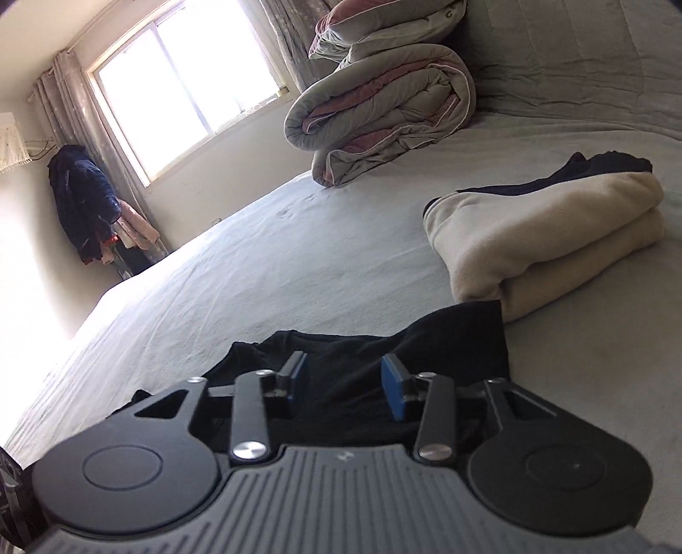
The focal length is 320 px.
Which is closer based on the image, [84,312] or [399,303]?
[399,303]

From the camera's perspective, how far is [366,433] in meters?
0.16

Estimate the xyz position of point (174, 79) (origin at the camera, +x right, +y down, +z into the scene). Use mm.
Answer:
(-1335, -1611, 1874)

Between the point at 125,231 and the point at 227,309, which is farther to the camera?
the point at 125,231

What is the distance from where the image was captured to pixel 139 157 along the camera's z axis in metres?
2.12

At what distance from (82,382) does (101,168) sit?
2206 mm

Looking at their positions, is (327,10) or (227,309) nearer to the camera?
(227,309)

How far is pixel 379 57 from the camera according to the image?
630 millimetres

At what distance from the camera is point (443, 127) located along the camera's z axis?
0.68 meters

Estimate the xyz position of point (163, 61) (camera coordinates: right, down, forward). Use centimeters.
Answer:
(-144.8, -177.8, 177.2)

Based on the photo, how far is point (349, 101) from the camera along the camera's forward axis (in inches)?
27.14

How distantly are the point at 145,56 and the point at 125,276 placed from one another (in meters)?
1.89

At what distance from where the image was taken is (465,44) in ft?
2.15

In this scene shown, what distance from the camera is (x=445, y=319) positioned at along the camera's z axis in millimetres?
204

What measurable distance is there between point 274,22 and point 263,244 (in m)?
1.90

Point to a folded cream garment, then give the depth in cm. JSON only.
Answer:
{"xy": [546, 256], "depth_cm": 17.8}

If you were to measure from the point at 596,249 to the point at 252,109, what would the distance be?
7.962 feet

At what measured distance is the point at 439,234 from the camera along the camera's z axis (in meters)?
0.28
